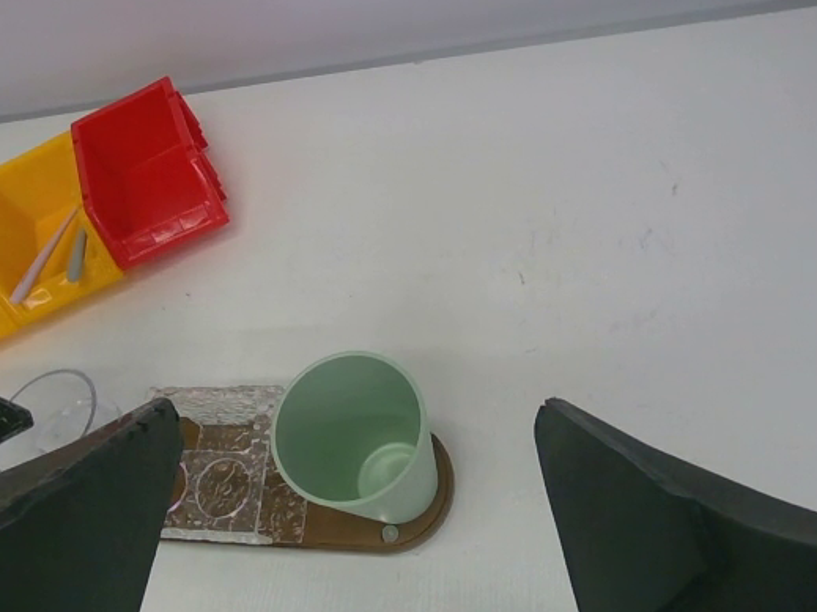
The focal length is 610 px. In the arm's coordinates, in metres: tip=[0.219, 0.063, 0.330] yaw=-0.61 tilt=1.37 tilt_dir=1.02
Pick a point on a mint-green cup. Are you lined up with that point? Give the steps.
Mint-green cup: at (348, 431)
Spot straight below the gripper: (480, 572)
Gap right in the picture ≈ -0.073 m
Gap up in the picture ≈ 0.081 m
Picture right, in the arm's axes = (cos(yaw), sin(yaw)) = (cos(-0.61), sin(-0.61)) = (0.820, -0.573)
Picture up, in the arm's axes = (-sin(yaw), cos(yaw)) = (0.573, 0.820)
Move = gap right · picture right + gap up · picture up = -0.073 · (0.820, -0.573) + 0.081 · (0.573, 0.820) = (-0.013, 0.108) m
Goal = tip + move = (0.219, 0.063) + (-0.013, 0.108) = (0.206, 0.171) m
Length of the move = √((-0.013)² + 0.108²) = 0.109 m
Lined up (within 0.02 m)? 0.109 ≥ 0.02, so no
